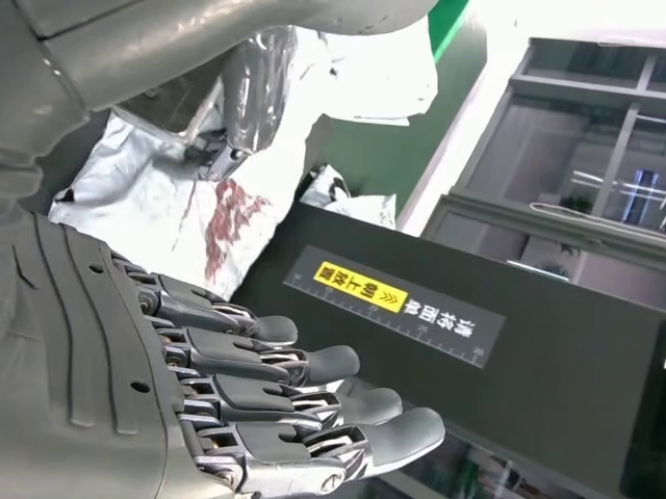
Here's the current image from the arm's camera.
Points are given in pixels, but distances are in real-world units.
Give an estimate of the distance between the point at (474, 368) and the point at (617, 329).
roughly 11.7 centimetres

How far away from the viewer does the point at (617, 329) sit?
roughly 35.4 centimetres

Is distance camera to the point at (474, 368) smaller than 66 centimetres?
yes

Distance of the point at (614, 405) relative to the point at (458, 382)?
roughly 11.4 centimetres

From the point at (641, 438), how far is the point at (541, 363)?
roughly 8.1 centimetres

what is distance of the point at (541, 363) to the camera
roughly 35.9 centimetres

